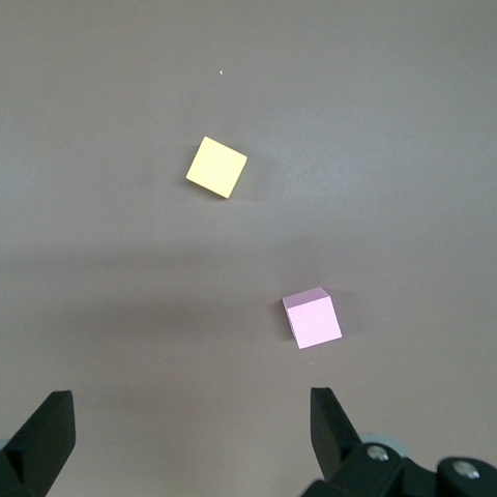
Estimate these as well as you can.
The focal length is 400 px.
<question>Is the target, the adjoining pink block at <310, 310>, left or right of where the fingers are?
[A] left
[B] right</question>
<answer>B</answer>
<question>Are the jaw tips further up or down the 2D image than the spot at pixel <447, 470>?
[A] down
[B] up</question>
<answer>B</answer>
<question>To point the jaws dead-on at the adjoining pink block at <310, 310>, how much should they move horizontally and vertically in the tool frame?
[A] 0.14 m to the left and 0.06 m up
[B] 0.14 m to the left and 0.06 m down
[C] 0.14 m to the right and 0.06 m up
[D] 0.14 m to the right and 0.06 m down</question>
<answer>D</answer>
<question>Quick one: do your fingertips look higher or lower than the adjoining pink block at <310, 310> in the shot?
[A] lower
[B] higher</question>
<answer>A</answer>
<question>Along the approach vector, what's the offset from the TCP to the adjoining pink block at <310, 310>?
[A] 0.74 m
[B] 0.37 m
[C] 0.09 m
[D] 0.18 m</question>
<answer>B</answer>
